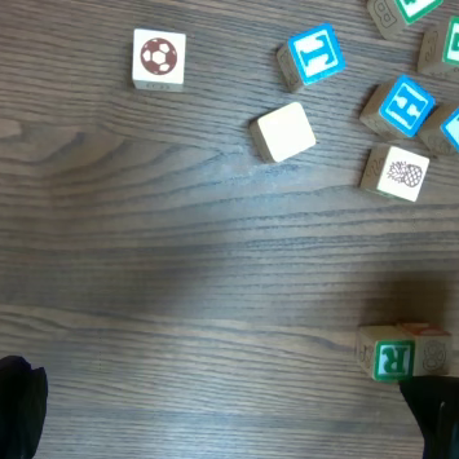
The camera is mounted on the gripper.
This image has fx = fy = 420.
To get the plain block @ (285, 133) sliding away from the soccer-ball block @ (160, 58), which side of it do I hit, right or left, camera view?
Left.

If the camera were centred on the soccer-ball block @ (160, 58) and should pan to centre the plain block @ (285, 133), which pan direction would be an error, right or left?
Left.

